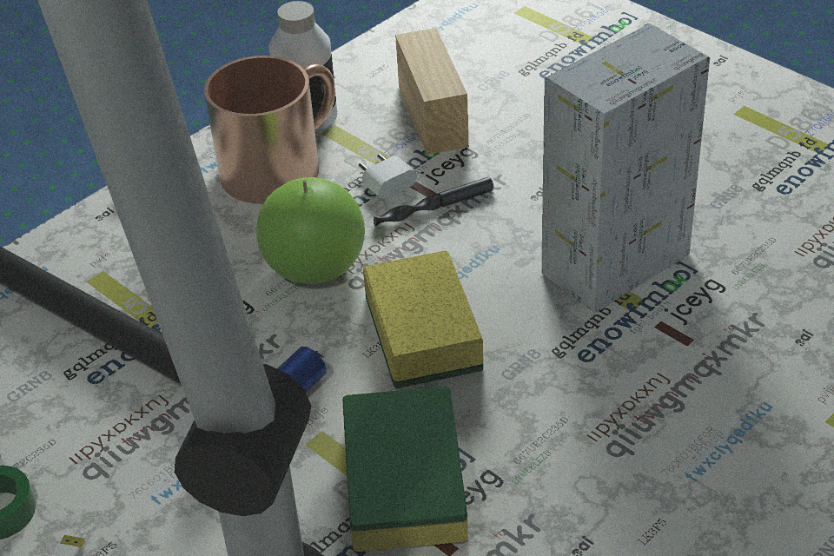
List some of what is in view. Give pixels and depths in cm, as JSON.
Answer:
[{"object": "block", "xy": [433, 91], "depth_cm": 121.6}]

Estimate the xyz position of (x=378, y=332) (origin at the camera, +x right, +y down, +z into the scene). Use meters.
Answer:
(-0.028, 0.040, 1.074)

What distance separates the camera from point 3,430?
40.61 inches

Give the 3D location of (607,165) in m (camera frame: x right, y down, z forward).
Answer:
(0.130, -0.077, 1.001)

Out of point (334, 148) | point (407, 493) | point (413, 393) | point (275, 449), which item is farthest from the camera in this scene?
point (334, 148)

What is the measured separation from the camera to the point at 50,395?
1.054 m

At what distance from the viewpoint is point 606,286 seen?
1.082 m

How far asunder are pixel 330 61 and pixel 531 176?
19.8 cm

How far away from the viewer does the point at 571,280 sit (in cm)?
109.5

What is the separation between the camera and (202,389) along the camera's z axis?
2.429 feet

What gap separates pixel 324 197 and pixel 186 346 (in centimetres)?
38.2

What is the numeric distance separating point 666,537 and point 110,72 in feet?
1.634

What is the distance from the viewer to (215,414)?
29.59 inches

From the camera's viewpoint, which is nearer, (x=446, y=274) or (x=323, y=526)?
(x=323, y=526)

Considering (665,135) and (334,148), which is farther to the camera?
(334,148)

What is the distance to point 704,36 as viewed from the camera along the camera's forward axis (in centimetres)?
135.5

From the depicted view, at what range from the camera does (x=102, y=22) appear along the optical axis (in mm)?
603

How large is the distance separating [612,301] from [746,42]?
199.9 cm
